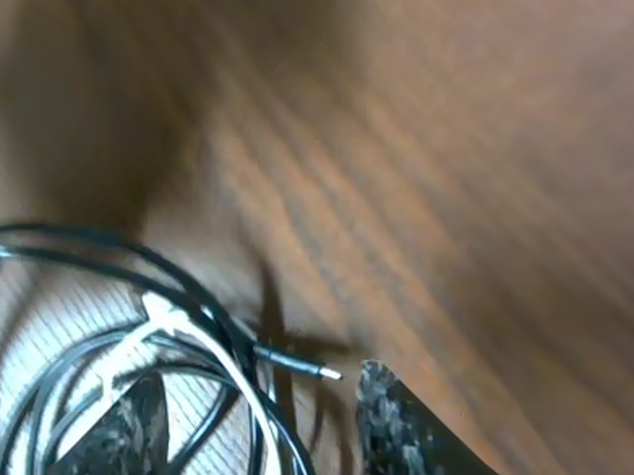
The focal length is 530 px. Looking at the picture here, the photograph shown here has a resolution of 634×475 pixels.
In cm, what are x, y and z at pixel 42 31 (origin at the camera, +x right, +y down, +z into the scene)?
(-12.5, -9.4, 22.4)

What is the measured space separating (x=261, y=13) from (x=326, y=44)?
3.1 cm

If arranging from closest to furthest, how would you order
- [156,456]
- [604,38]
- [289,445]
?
[156,456] → [289,445] → [604,38]

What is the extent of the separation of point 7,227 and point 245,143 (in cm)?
10.9

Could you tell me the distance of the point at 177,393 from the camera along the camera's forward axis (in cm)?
19.6

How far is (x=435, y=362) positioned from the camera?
0.192 m

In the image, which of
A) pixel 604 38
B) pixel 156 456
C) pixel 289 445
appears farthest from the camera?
pixel 604 38

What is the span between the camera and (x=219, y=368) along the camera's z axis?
0.195 m

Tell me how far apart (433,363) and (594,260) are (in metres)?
0.065

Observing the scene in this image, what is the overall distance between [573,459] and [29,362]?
20.2 cm

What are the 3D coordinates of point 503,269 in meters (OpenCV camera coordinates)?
(0.065, 0.011, 0.195)

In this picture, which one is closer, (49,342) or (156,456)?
(156,456)

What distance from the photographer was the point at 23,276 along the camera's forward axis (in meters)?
0.207

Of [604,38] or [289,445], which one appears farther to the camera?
[604,38]

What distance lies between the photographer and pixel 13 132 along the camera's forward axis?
0.218 m

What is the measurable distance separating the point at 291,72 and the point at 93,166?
3.60 inches

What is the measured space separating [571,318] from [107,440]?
16.6 centimetres

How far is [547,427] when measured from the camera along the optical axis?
0.186 meters

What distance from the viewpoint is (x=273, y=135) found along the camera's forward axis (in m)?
0.209

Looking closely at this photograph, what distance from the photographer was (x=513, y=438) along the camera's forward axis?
0.186 metres

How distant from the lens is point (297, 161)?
206mm

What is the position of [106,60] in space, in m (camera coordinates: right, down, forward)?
(-0.092, -0.077, 0.219)

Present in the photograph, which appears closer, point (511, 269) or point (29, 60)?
point (511, 269)
